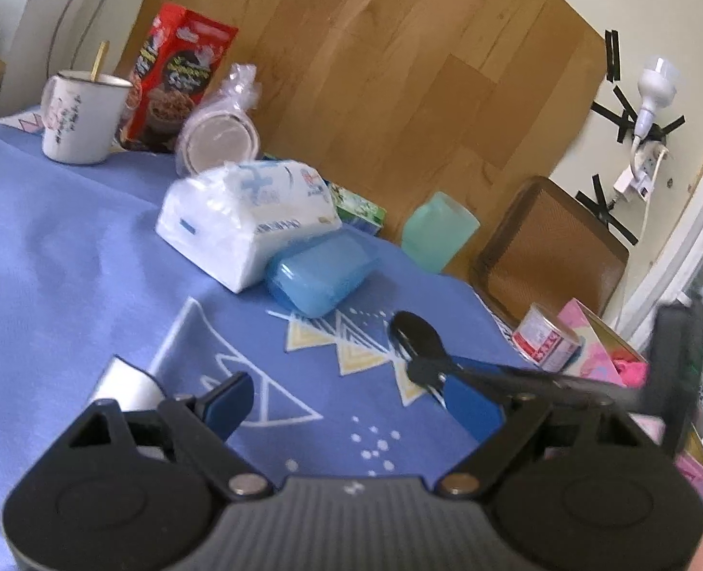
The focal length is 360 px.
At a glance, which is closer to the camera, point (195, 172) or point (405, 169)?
point (195, 172)

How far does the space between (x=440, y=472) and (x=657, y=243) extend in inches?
32.75

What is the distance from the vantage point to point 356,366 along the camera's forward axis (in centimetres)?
23.1

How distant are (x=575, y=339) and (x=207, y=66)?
563 mm

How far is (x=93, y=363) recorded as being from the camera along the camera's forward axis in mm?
130

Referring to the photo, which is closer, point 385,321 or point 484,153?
point 385,321

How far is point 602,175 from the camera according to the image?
0.55 m

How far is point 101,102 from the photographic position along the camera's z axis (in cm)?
24.4

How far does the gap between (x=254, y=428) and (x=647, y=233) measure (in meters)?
0.87

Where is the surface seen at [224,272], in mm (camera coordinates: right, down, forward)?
(-83, -9, 225)

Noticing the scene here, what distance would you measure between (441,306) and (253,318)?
0.801 ft

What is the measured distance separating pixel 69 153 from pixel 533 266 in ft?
2.28

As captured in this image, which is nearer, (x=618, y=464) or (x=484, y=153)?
(x=618, y=464)

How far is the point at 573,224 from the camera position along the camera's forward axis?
0.56m

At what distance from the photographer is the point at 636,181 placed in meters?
0.48

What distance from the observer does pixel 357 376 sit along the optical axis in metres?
0.22

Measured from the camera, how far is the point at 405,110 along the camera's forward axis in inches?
19.64

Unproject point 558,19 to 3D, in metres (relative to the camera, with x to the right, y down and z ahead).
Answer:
(0.347, -0.453, 0.402)

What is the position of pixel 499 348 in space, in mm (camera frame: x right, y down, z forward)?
(166, 70, 376)

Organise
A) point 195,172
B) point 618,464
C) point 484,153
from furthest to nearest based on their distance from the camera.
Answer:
point 484,153, point 195,172, point 618,464

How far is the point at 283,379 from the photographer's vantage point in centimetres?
19.0

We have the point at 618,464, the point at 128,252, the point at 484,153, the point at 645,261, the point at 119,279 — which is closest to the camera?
the point at 618,464

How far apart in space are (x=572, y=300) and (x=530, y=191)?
19.6cm
